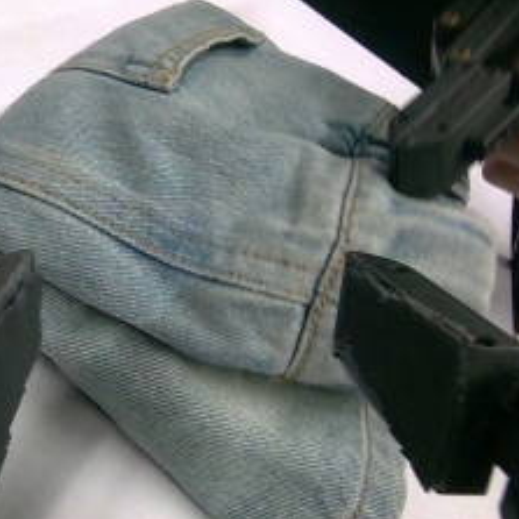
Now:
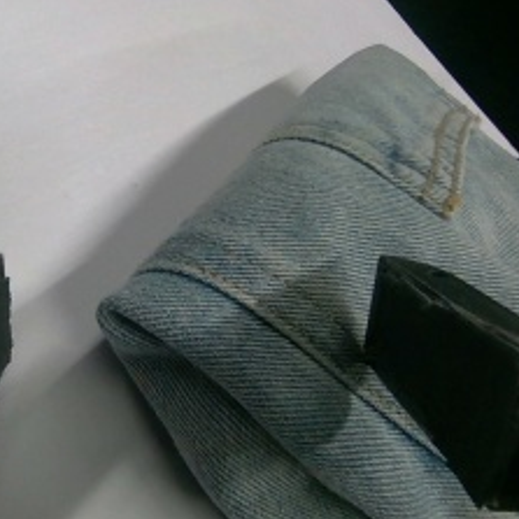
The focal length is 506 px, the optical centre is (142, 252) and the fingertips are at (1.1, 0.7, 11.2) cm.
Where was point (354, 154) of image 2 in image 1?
[92, 69]
